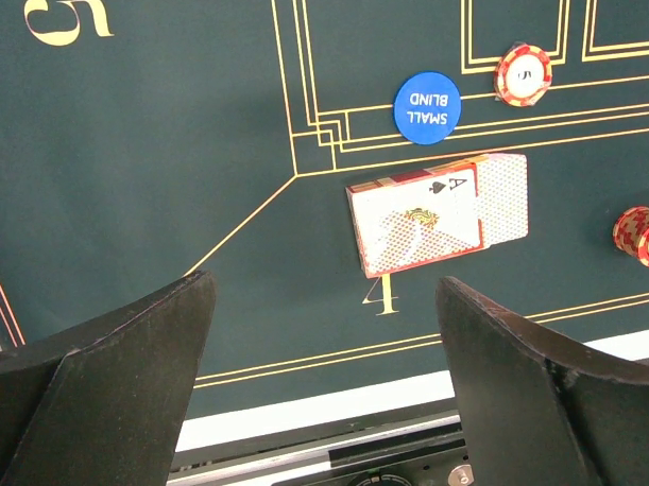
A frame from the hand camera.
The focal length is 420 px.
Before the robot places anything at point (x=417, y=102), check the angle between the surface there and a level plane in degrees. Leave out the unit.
2
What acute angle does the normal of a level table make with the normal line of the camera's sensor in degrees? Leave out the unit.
21
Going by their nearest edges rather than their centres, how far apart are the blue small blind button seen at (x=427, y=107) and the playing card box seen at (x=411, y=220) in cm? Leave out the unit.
1.5
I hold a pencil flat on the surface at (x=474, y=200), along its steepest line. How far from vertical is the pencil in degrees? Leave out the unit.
87
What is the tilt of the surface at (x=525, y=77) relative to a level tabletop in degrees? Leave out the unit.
1
